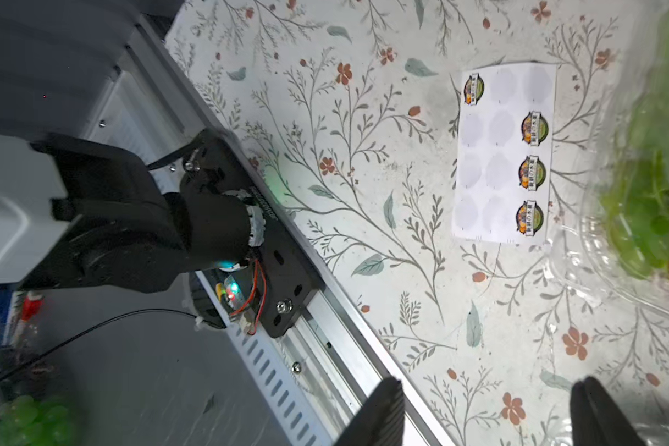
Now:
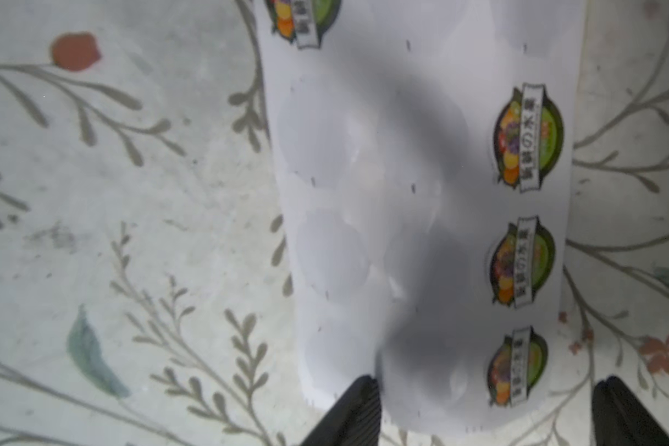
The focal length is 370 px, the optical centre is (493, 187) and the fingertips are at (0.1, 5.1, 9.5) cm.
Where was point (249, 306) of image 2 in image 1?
[440, 193]
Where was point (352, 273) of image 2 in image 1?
[475, 176]
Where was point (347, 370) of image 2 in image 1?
[469, 218]
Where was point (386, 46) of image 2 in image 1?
[493, 103]
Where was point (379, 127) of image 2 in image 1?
[489, 125]
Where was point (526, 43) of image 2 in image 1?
[533, 99]
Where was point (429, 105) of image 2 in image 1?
[503, 119]
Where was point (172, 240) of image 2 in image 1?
[423, 167]
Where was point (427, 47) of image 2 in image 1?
[504, 102]
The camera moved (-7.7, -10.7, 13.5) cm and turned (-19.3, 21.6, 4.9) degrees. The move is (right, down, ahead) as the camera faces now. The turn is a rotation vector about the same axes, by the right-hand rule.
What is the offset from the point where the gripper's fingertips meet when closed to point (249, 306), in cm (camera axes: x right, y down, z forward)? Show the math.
In image 1: (440, 193)
Lens distortion: small
Without the rotation = (440, 193) rotated by (19.3, -21.6, -4.9) degrees = (267, 66)
Parallax in y = 66 − 306 = -240 px
Pixels from centre = 66 − 187 = -121 px
Depth = (focal length × move down − pixels from centre × move ahead) ÷ parallax = (370 × (-10.7) − (-121) × 13.5) ÷ (-240) = (-3959 − (-1633.5)) ÷ (-240) = -2325.5 ÷ (-240) = 9.7 cm
Right of the camera ≈ -6.4 cm
Down from the camera ≈ 2.9 cm
Offset = (right, down, depth) − fingertips = (-6.4, 2.9, 9.7) − (0.1, 5.1, 9.5) = (-6.5, -2.2, 0.2) cm
Between the fingers? no
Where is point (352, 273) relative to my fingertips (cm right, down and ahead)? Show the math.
In image 1: (475, 176)
Lens distortion: small
Without the rotation = (475, 176) rotated by (19.3, -21.6, -4.9) degrees = (310, 44)
Parallax in y = 44 − 273 = -229 px
Pixels from centre = 44 − 187 = -143 px
Depth = (focal length × move down − pixels from centre × move ahead) ÷ parallax = (370 × (-10.7) − (-143) × 13.5) ÷ (-229) = (-3959 − (-1930.5)) ÷ (-229) = -2028.5 ÷ (-229) = 8.9 cm
Right of the camera ≈ -3.4 cm
Down from the camera ≈ 1.9 cm
Offset = (right, down, depth) − fingertips = (-3.4, 1.9, 8.9) − (0.1, 5.1, 9.5) = (-3.5, -3.2, -0.6) cm
Between the fingers? no
